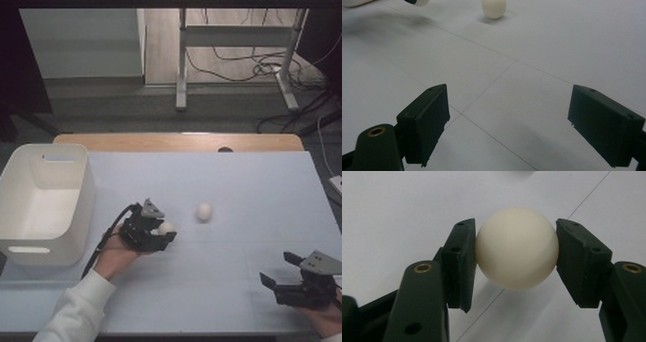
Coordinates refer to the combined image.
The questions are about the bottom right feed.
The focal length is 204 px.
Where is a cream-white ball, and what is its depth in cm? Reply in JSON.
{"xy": [517, 248], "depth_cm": 9.4}
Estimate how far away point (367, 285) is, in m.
0.134
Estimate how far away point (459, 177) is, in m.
0.174
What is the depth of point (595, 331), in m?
0.131
